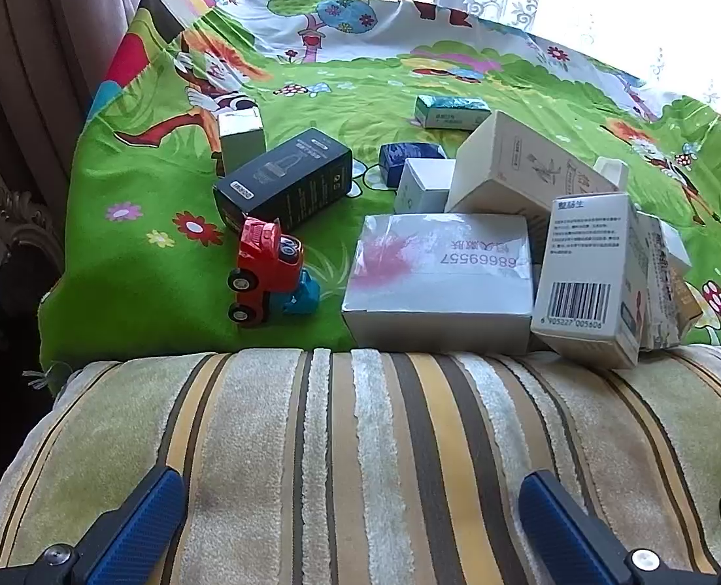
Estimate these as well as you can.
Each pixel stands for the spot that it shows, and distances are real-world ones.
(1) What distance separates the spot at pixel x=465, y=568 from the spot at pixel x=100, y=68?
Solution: Approximately 0.695 metres.
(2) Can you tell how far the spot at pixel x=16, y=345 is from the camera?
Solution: About 0.855 metres from the camera.
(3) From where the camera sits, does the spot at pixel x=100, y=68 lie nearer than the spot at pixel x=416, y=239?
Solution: No
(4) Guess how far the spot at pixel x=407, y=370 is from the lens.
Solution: The spot at pixel x=407, y=370 sits about 0.147 metres away.
